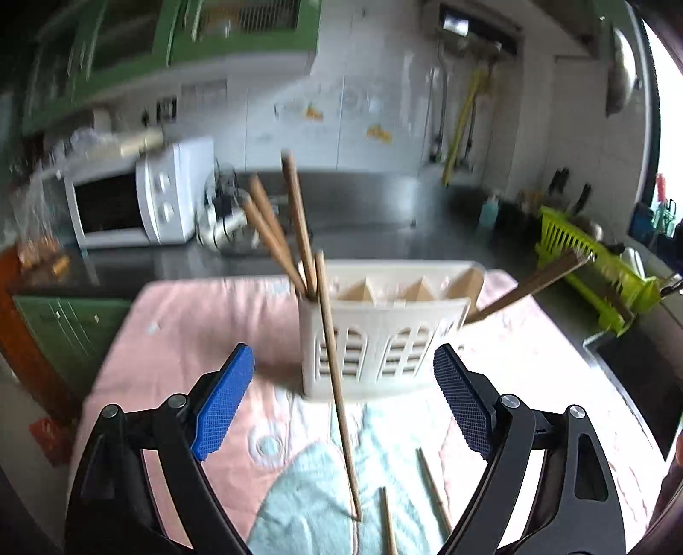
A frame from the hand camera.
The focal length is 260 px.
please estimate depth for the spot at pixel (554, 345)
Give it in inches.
roughly 14.1 in
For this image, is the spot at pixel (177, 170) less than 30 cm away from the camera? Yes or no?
no
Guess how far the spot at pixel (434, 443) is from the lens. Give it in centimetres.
roughly 22.9 cm
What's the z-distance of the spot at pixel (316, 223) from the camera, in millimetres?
roughly 762 mm
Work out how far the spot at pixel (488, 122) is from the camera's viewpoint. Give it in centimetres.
roughly 85.3 cm
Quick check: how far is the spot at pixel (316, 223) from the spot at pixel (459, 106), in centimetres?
roughly 75.2 cm
